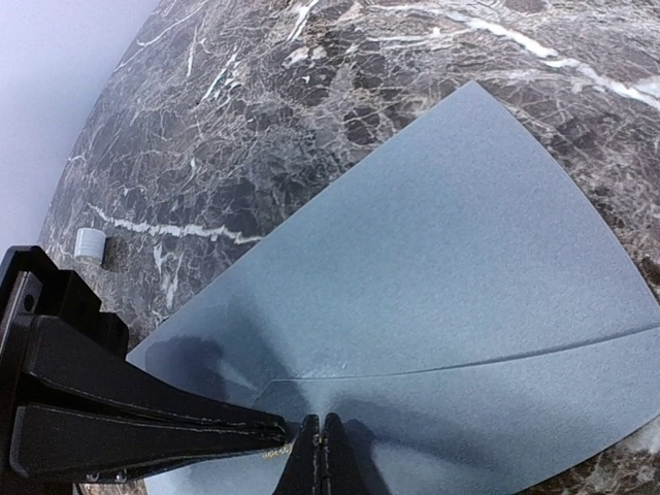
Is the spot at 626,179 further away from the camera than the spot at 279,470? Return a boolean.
False
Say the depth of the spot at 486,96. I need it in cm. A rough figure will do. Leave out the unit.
10
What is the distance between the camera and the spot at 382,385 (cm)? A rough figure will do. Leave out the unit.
9
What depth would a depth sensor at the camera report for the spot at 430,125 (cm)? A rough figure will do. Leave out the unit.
11
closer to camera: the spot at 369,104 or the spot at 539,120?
spot at 539,120
